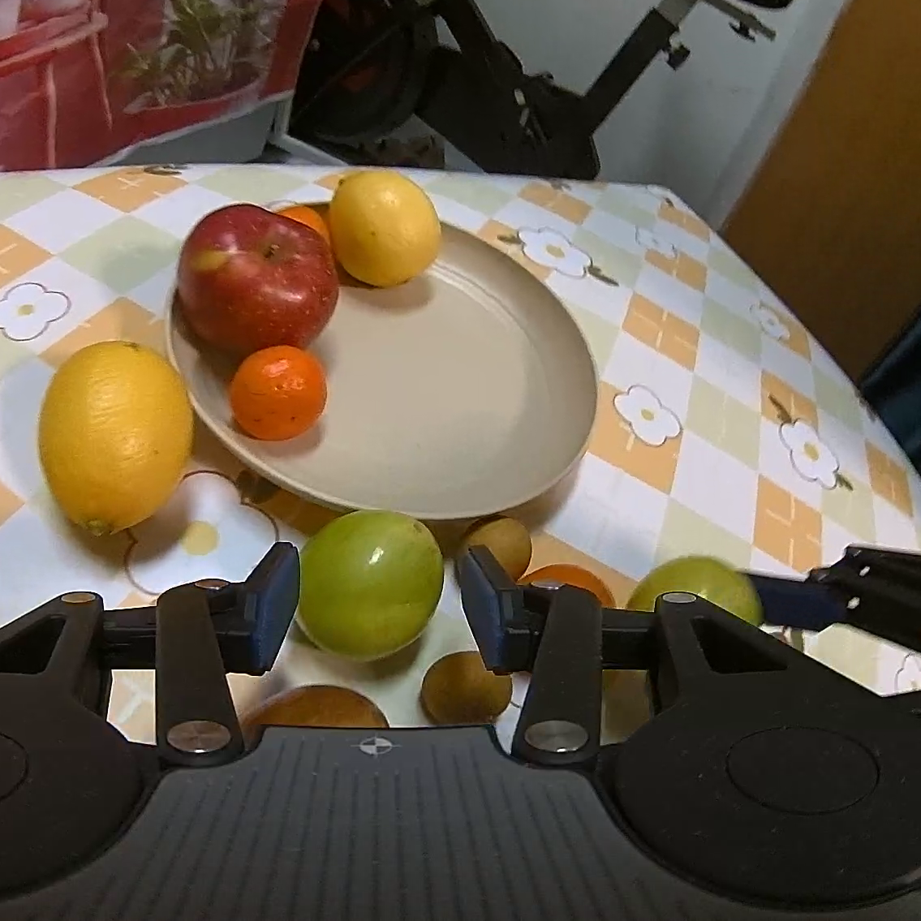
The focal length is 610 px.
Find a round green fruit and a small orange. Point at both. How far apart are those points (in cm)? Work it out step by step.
Round green fruit: pixel (369, 570), depth: about 17.0 cm
Small orange: pixel (278, 384), depth: about 21.6 cm
Gap in the image plane: about 6.5 cm
Depth gap = 21.6 - 17.0 = 4.6 cm
Straight-line distance = sqrt(gap in the image plane^2 + depth gap^2) = sqrt(6.5^2 + 4.6^2) = 8.0 cm
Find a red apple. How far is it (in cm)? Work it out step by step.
Position in the image: (256, 274)
Edges: (180, 259), (335, 306)
Size in the image = sqrt((335 - 180)^2 + (306 - 259)^2) = 162 px
True size: about 6.4 cm
Distance from the camera = focal length * true size / size in the image = 610 * 6.4 / 162 = 24.1 cm
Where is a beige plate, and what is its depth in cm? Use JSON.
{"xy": [459, 376], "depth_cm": 28.4}
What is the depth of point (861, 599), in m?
0.156
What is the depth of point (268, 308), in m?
0.222
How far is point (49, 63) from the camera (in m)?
0.640
